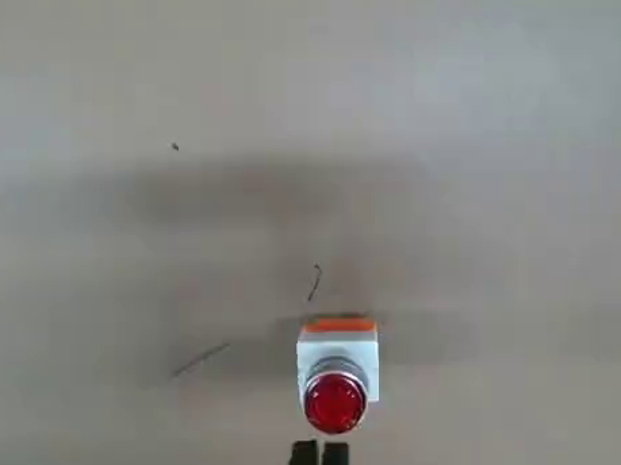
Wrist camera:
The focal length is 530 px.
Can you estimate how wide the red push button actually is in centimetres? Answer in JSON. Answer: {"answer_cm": 2.4}
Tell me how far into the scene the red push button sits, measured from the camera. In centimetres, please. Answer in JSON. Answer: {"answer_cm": 20.8}
